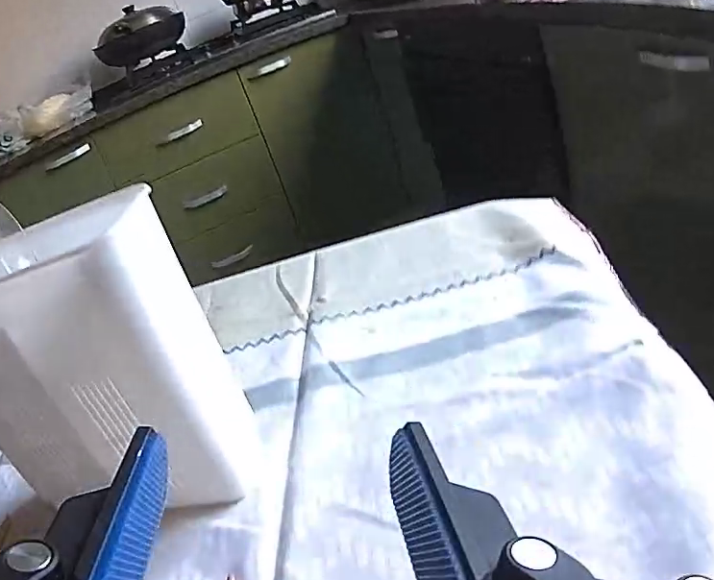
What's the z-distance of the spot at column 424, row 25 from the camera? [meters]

It's about 1.32 m away.

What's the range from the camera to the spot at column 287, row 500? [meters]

Estimated at 0.28 m.

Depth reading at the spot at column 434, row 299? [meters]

0.40 m, roughly.

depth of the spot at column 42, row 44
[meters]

That's 1.84 m.

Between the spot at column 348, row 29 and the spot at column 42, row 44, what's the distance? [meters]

Roughly 1.14 m.

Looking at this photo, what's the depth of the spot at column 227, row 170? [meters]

Close to 1.76 m.

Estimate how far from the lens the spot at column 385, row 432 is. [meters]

It's 0.31 m away.

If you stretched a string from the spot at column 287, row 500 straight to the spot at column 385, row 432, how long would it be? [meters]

That's roughly 0.06 m.

